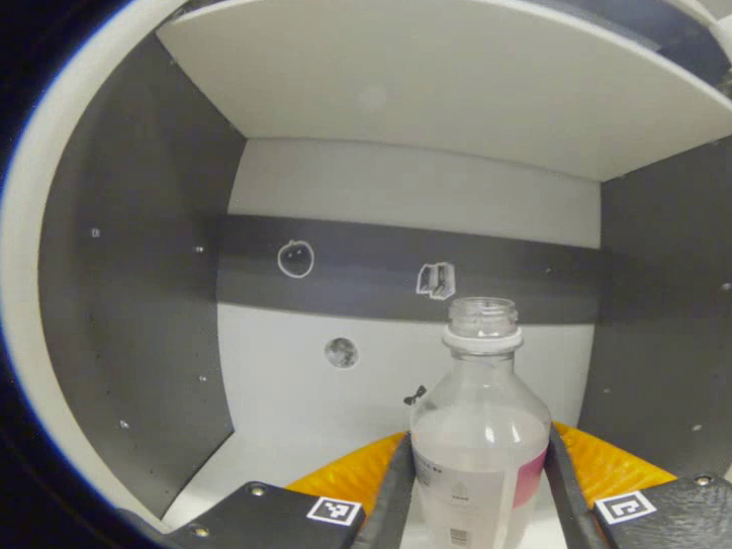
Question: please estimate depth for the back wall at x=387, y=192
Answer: 37.9cm

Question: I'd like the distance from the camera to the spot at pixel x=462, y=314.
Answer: 11.9cm

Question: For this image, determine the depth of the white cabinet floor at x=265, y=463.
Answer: 36.2cm

